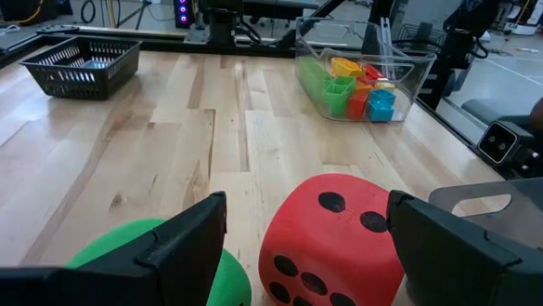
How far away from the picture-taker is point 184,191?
30.5 centimetres

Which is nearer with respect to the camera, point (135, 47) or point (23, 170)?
point (23, 170)

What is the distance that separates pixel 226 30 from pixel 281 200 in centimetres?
50.2

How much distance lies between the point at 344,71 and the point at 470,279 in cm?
41.2

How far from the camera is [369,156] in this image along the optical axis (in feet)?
1.265

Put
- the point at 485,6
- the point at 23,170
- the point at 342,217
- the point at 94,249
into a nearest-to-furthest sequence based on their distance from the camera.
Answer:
the point at 94,249
the point at 342,217
the point at 23,170
the point at 485,6

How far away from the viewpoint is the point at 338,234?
0.545 feet

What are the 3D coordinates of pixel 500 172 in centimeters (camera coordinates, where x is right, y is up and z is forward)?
(29.7, -2.5, 37.5)

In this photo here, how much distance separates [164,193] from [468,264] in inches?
10.91

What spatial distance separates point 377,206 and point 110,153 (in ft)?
0.983

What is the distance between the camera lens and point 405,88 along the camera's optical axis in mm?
456

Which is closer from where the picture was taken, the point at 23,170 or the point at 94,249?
the point at 94,249

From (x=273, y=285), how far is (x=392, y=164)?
246 millimetres

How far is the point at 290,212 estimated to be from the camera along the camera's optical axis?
0.180 m

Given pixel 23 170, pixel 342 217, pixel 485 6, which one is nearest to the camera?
pixel 342 217

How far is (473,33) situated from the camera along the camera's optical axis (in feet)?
2.386

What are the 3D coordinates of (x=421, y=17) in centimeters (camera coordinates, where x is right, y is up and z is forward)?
(103.6, 93.3, 201.0)

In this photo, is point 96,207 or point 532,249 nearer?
point 532,249

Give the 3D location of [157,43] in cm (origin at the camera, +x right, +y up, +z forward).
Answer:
(-25.3, 24.4, 67.3)

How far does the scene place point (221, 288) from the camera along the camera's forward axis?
0.145 metres

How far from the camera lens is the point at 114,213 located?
274 mm

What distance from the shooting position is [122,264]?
0.194ft

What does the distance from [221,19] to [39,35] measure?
0.378 meters
